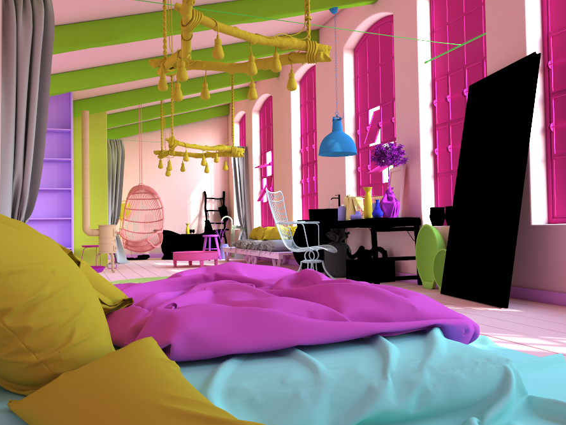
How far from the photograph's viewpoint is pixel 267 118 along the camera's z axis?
1307 centimetres

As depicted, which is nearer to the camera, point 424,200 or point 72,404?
point 72,404

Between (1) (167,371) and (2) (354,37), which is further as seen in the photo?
(2) (354,37)

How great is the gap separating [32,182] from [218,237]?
9442 millimetres

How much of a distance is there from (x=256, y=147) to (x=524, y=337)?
10445mm

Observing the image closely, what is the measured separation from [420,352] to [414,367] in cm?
15

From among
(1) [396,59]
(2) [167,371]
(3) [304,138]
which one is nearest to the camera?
(2) [167,371]

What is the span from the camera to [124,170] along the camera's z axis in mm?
14608

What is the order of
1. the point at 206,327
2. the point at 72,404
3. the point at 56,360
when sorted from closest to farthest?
1. the point at 72,404
2. the point at 56,360
3. the point at 206,327

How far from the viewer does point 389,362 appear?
2.04m

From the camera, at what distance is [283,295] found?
2.74 metres

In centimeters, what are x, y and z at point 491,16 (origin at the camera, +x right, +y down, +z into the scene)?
(211, -198, 568)

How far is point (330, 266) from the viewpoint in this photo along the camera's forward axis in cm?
803

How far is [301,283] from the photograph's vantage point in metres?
2.97

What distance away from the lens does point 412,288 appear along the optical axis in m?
6.40

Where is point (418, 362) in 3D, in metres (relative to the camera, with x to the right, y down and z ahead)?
(0.50, 0.56, 2.09)

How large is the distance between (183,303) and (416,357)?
3.40ft

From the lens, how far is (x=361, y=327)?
2.28 meters

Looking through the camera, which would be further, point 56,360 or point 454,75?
point 454,75

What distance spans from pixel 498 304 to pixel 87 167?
24.4 ft

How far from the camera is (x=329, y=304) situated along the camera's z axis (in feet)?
8.15

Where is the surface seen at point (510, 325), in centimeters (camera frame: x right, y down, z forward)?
(160, 79, 394)

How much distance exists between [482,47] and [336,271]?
3.52 meters
